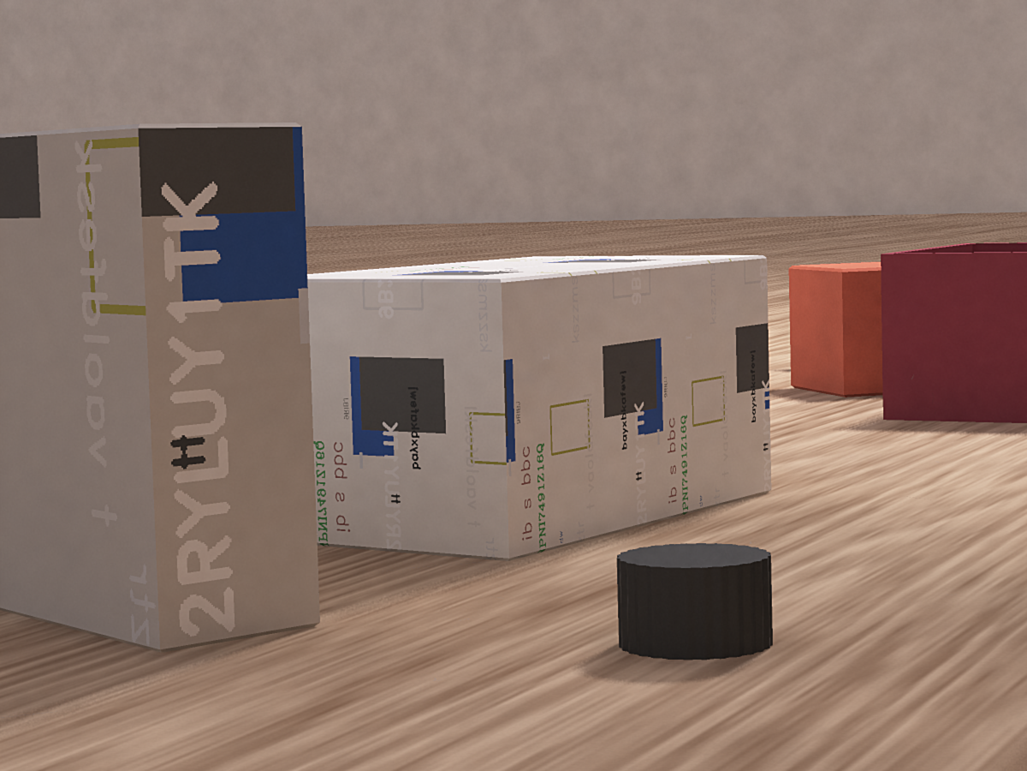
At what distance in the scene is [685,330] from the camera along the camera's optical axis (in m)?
0.591

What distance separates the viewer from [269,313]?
44.7 cm

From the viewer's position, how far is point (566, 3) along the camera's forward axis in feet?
14.892

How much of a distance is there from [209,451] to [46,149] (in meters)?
0.068

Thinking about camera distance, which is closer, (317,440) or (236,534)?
(236,534)

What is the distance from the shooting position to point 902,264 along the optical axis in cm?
79.6

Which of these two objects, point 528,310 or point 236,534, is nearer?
point 236,534

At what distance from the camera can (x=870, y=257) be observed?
2.273 meters

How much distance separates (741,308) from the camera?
2.015ft

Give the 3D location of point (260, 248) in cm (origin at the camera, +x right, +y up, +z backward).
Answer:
(-4.8, 2.6, -44.5)

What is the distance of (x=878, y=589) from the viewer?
1.577 feet

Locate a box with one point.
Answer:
(535, 399)

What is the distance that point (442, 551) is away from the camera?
21.22 inches

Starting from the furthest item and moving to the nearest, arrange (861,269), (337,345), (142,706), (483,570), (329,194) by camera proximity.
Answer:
(329,194) → (861,269) → (337,345) → (483,570) → (142,706)

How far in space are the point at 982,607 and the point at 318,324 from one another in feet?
0.579

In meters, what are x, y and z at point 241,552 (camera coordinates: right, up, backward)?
(-0.051, -0.032, -0.446)

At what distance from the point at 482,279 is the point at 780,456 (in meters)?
0.208

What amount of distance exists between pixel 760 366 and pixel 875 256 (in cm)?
169.6
